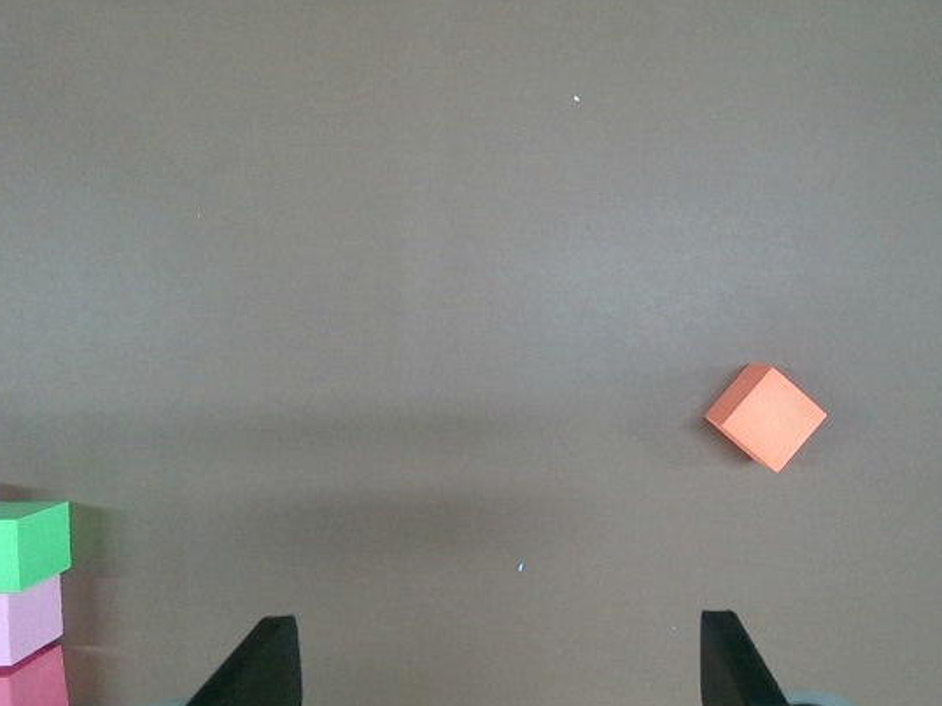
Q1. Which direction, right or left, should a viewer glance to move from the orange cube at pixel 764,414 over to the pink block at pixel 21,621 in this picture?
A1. left

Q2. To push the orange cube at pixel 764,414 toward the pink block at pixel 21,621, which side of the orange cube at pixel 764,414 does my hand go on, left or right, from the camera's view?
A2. right

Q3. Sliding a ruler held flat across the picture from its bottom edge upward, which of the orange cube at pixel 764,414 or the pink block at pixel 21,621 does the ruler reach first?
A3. the pink block

